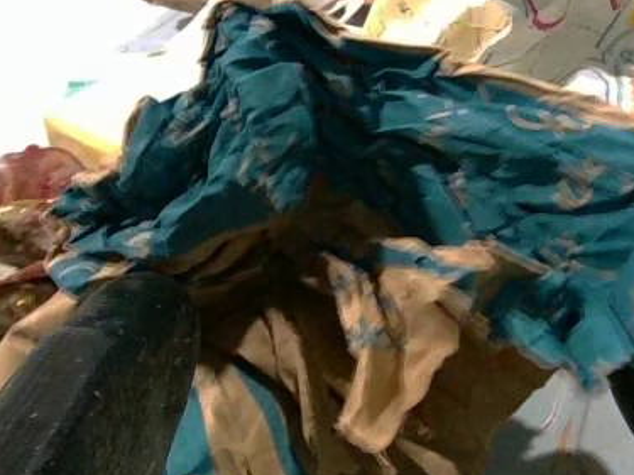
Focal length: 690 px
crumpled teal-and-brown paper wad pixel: (384, 271)
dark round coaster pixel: Not in view
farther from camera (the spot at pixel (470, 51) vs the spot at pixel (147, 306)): The spot at pixel (470, 51)
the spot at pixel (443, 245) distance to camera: 9.0 cm
